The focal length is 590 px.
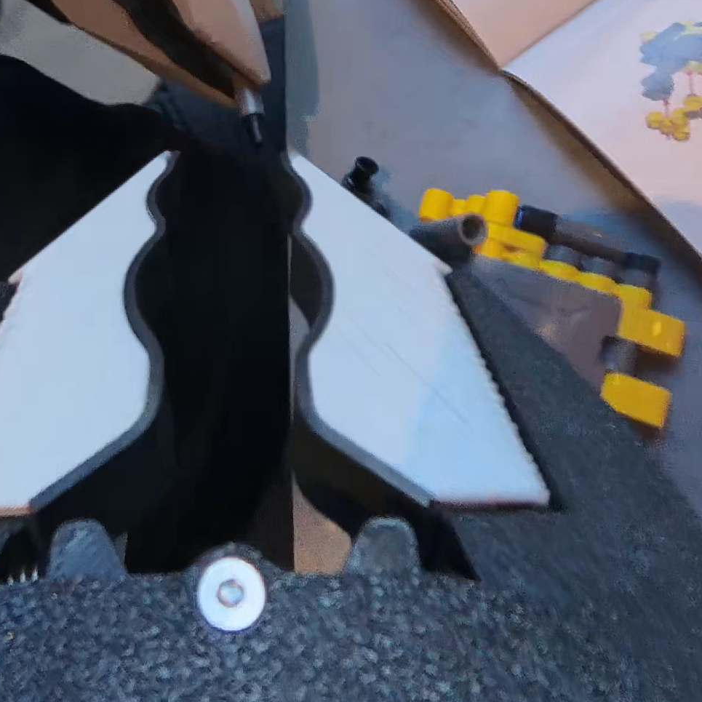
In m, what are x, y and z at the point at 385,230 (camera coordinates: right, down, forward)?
(0.006, -0.023, 0.108)

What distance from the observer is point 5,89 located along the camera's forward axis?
218 mm

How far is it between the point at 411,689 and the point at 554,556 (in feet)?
0.07

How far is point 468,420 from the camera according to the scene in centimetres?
8.0

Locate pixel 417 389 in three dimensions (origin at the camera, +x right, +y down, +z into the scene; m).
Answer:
(0.008, 0.004, 0.082)

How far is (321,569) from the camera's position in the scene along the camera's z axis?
175mm

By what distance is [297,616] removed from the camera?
0.06 meters

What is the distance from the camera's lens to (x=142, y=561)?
22.7 cm

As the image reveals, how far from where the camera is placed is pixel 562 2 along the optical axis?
16.5cm

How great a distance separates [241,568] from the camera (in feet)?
0.19

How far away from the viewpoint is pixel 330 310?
92mm

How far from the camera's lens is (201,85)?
16.0 cm

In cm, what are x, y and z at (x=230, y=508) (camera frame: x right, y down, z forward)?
(-5.2, 6.1, 25.3)
